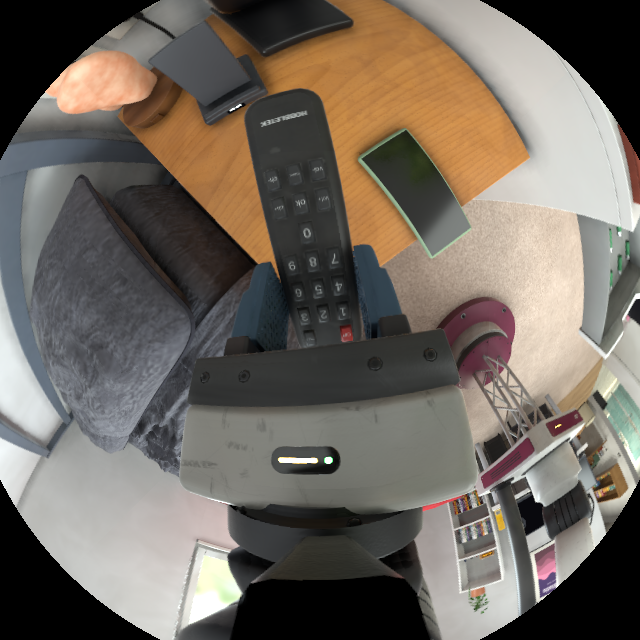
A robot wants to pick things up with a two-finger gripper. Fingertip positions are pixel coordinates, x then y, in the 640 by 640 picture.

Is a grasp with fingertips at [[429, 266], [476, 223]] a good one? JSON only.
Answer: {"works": false, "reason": "slips"}

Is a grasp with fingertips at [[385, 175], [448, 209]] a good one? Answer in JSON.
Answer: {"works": false, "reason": "too_narrow"}

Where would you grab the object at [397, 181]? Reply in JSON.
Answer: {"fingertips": [[388, 214], [446, 173]]}

